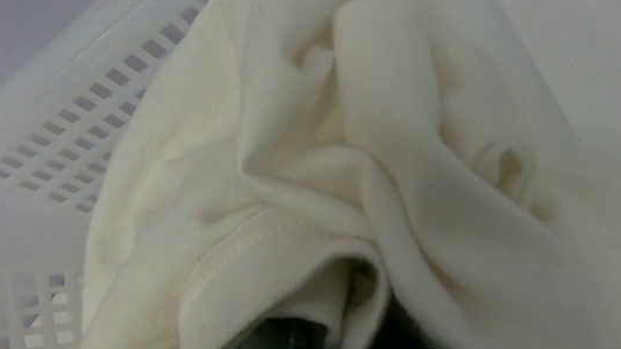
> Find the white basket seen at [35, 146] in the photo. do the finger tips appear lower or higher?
lower
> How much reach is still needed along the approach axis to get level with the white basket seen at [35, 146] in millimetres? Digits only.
77
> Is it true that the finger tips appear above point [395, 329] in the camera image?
yes
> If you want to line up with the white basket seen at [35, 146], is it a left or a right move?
left
